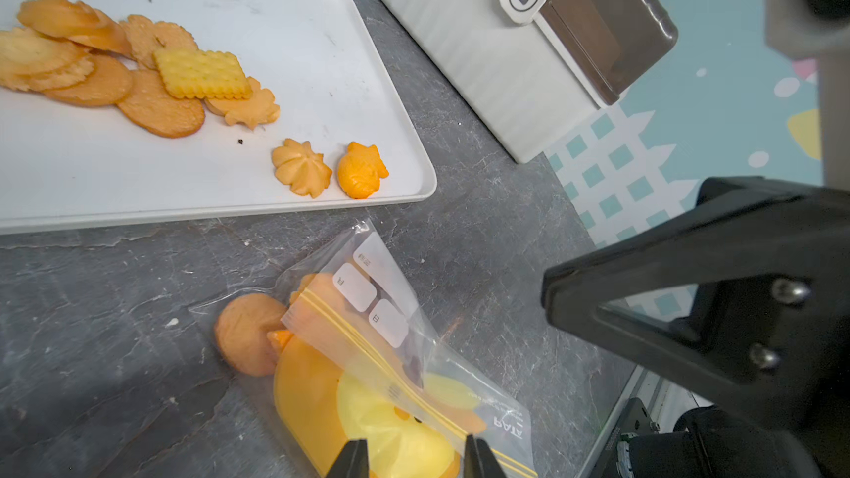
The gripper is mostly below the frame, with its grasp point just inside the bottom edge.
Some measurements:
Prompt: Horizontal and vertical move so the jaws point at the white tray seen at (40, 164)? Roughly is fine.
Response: left: 170 millimetres / up: 60 millimetres

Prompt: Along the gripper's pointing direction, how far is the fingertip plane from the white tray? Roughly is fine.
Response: approximately 94 millimetres

